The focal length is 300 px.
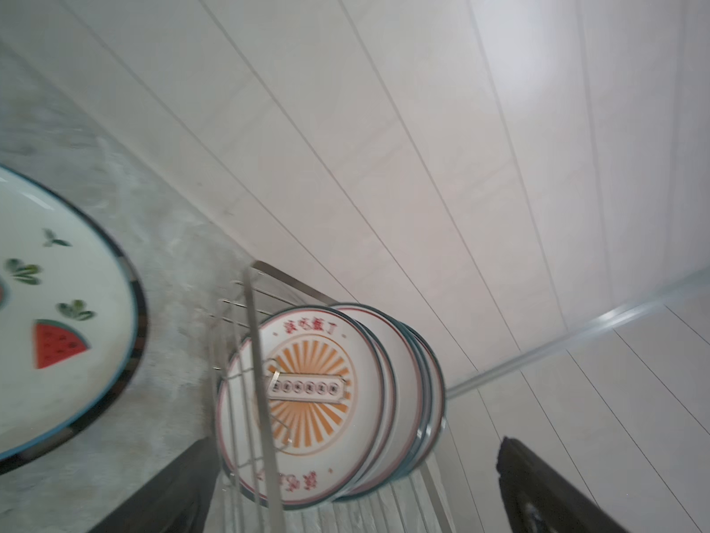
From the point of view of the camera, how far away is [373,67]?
1.382 ft

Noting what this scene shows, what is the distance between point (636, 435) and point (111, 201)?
1.050 meters

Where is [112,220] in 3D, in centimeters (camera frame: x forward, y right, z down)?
(34.0, -27.2, -4.8)

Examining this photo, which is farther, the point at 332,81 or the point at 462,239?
the point at 462,239

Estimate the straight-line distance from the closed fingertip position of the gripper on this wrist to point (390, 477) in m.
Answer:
0.237

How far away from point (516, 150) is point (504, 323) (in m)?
0.442

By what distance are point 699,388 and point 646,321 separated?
16.9 centimetres

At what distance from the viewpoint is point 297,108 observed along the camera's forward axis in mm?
439

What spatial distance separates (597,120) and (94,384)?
715mm

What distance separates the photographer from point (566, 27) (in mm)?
418

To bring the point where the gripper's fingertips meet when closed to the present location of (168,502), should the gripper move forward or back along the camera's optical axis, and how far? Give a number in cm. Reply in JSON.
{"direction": "back", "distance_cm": 2.6}

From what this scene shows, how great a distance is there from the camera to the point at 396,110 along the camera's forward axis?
1.496 ft

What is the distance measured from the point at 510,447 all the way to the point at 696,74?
0.694m

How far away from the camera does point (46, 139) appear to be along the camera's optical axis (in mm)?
326

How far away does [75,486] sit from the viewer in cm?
20.2

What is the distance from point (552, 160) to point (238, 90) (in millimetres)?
518

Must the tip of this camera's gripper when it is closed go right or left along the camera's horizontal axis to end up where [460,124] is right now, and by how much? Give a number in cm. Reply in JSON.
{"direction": "right", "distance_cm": 16.5}

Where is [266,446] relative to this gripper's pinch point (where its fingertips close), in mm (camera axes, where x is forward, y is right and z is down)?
(130, -67, 72)

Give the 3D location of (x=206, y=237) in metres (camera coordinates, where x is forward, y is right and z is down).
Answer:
(0.458, -0.226, -0.039)

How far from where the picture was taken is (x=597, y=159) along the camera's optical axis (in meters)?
0.535

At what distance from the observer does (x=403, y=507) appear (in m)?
0.528

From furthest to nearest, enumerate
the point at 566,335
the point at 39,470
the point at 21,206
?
the point at 566,335, the point at 21,206, the point at 39,470

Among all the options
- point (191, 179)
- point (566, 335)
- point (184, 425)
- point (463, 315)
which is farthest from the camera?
point (566, 335)

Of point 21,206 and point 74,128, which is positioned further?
point 74,128

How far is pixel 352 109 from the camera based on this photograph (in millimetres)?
449

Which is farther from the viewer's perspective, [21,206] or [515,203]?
[515,203]

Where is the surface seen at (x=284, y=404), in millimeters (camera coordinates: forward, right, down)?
(300, -73, 134)
